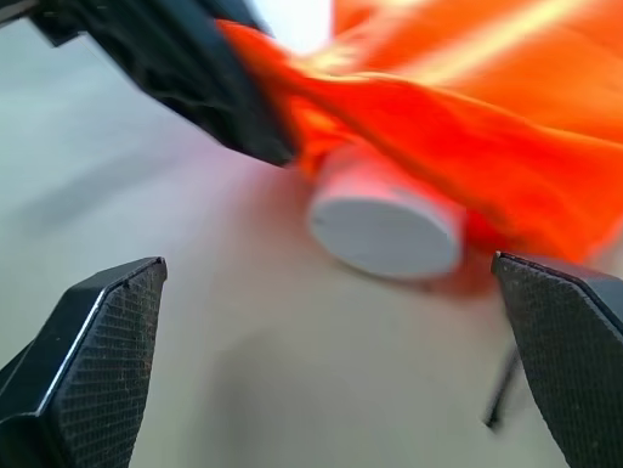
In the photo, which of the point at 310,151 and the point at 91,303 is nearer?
the point at 91,303

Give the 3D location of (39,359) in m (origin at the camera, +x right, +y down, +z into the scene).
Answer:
(-0.035, 0.016, 0.059)

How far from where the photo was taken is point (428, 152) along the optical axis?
0.107 meters

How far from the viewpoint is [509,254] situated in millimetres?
97

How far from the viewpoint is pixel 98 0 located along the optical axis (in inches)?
4.24

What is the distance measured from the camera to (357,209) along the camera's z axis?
0.116 m

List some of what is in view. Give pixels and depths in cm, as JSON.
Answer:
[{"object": "white tube", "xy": [388, 221], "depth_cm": 11.5}]

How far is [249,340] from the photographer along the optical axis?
4.64 inches

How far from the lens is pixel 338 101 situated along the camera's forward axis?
0.108m

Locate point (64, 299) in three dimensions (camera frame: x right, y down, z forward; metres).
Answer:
(-0.037, 0.010, 0.070)

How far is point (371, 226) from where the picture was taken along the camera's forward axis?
0.118 metres

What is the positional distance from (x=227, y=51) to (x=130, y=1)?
24 mm

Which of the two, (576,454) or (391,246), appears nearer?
(576,454)

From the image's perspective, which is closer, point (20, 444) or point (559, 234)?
point (20, 444)

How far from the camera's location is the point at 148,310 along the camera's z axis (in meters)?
0.089

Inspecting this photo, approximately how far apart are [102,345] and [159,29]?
0.073 meters

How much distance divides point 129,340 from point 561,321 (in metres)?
0.070

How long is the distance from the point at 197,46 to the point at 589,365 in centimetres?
9.4
